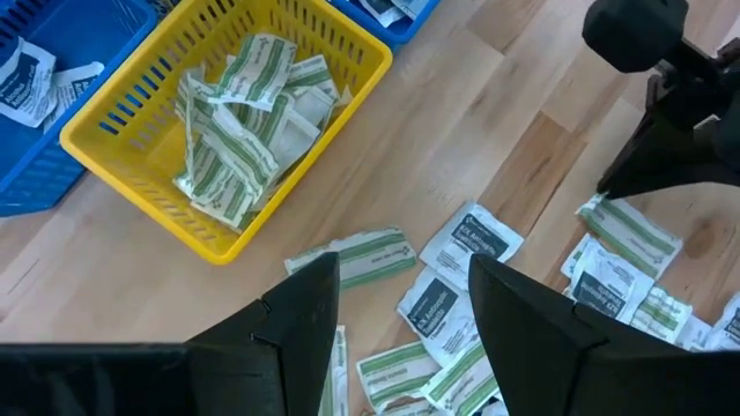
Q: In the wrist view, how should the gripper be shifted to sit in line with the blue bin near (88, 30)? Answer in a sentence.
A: In the wrist camera view, aligning the jaws with the blue bin near (88, 30) takes a move of 0.205m to the left and 0.085m up.
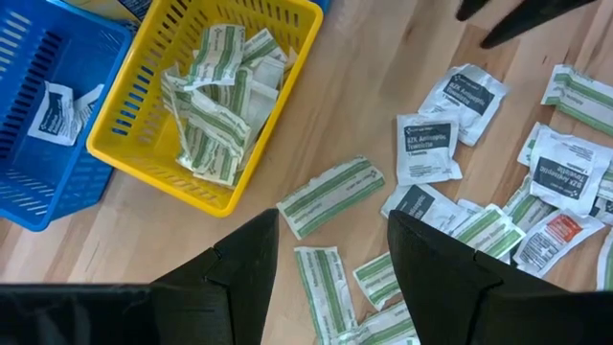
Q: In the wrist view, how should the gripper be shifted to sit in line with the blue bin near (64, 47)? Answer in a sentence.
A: In the wrist camera view, aligning the jaws with the blue bin near (64, 47) takes a move of 0.225m to the left and 0.069m up.
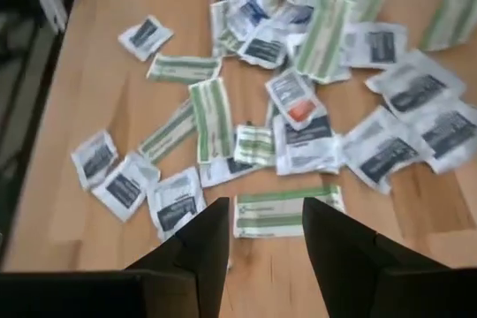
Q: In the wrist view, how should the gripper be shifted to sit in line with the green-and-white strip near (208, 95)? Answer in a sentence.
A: In the wrist camera view, aligning the jaws with the green-and-white strip near (208, 95) takes a move of 0.044m to the left and 0.015m up.
